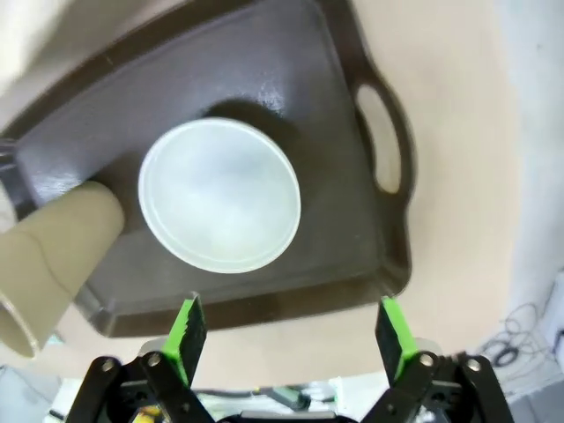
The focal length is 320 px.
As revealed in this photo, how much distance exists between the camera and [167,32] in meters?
0.199

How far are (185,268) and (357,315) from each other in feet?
0.624

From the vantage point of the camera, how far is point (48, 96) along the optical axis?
0.213m

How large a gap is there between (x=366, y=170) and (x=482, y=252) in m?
0.159

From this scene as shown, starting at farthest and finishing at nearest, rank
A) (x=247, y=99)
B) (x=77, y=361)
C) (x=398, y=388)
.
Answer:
(x=77, y=361) > (x=247, y=99) > (x=398, y=388)

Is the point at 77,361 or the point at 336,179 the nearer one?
the point at 336,179

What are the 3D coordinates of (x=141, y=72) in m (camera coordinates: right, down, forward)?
(-0.114, -0.117, 0.222)

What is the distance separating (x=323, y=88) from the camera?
0.731ft

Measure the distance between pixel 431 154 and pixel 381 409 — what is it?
0.220 metres

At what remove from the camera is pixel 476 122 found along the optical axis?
0.224 meters

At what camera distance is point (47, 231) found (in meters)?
0.190

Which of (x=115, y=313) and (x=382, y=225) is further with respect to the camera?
(x=115, y=313)

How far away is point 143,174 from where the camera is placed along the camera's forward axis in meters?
0.205

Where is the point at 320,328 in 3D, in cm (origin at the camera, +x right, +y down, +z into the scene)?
(4.2, 12.4, 34.7)

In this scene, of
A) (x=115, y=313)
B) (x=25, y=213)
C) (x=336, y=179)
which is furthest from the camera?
(x=115, y=313)

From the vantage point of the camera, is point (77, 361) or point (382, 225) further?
point (77, 361)

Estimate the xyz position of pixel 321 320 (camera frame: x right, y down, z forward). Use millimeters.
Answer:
(42, 112, 340)

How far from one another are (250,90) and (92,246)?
17.8cm

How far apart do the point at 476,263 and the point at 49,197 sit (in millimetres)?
464

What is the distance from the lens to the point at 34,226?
0.184 m

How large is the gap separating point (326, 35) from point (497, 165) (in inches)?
7.26

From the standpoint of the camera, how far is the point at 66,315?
0.393m

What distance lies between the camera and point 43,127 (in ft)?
0.814
